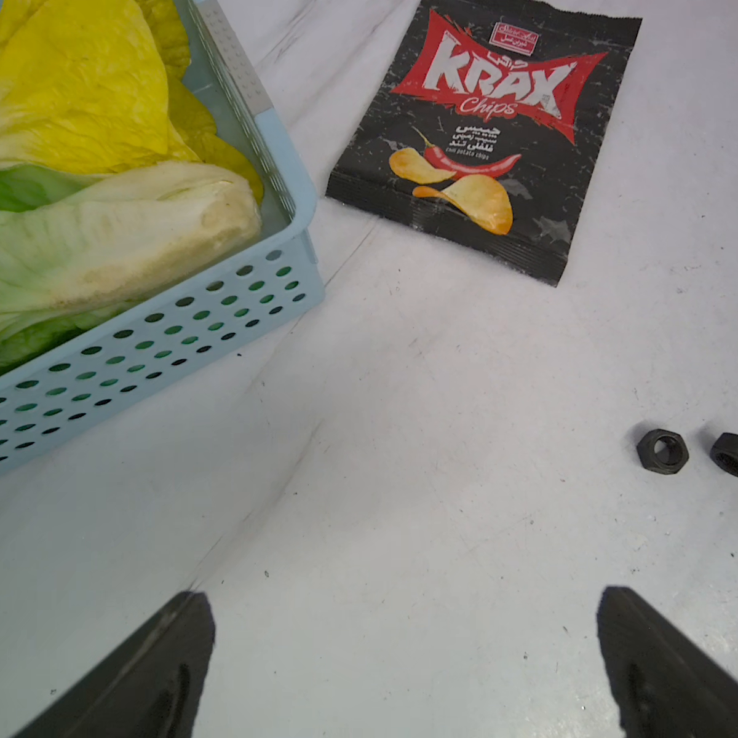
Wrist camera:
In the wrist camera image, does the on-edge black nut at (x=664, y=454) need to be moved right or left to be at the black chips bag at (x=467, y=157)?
left
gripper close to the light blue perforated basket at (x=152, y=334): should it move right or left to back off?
right
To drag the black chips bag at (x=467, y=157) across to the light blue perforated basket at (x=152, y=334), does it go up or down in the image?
down
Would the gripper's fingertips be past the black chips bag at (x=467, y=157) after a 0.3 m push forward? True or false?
True.
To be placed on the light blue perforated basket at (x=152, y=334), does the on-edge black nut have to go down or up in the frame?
up
